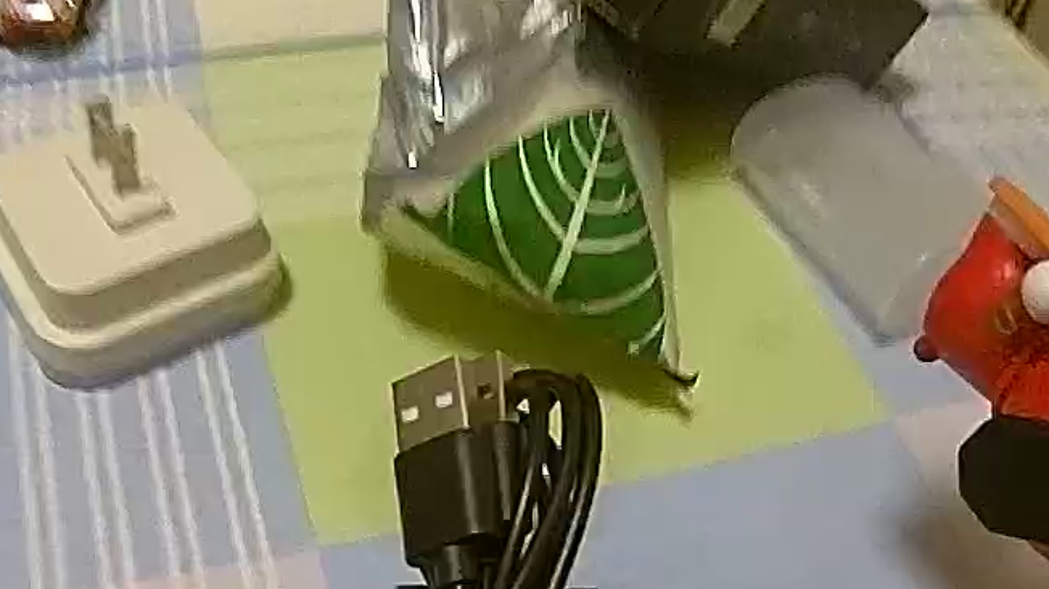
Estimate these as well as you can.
(1) Placing a thin print of this photo face up on a lightbox and looking down, which side would the white charger appear on: left or right?
Solution: left
(2) Pushing the white charger from its right side in the image, would it travel toward the middle or the edge of the photo?
Solution: the edge
